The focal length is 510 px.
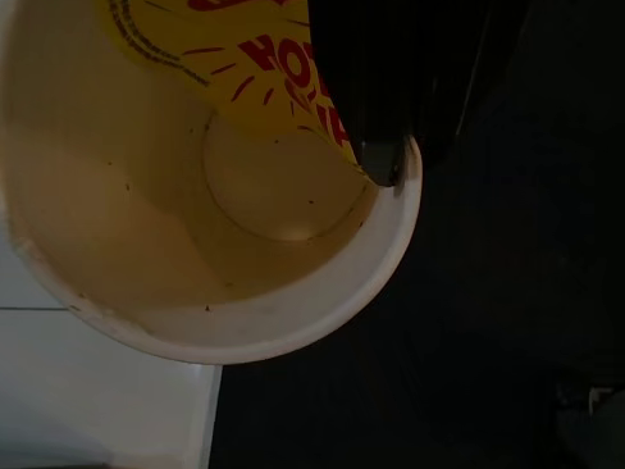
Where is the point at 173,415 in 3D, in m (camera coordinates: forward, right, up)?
(0.522, -0.141, -0.185)

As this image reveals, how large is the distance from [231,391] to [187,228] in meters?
0.423

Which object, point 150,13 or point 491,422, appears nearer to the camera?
point 150,13

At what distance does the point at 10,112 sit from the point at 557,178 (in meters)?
0.516

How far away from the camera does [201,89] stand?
14.2 cm

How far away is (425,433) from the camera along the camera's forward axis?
47.2cm

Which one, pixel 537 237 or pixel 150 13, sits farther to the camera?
pixel 537 237

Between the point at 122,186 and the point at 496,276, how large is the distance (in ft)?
1.414

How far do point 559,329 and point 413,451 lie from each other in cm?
18.2

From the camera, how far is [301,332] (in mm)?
90

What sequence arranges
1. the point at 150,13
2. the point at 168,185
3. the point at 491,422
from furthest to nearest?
the point at 491,422
the point at 168,185
the point at 150,13

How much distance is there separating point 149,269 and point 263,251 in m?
0.041

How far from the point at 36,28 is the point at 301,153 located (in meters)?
0.083

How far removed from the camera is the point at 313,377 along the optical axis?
1.707 ft

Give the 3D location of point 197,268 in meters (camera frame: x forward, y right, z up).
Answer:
(0.147, -0.032, -0.010)

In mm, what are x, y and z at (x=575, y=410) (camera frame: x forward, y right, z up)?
(429, 234, -157)

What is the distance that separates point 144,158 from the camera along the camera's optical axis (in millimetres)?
150

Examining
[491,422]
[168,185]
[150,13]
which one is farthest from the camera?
[491,422]

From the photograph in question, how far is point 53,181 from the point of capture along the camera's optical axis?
4.43 inches

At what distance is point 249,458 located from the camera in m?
0.517

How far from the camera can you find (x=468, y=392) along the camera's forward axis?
1.547 ft

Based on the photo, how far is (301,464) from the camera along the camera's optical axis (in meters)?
0.499

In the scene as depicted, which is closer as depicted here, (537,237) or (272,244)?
(272,244)
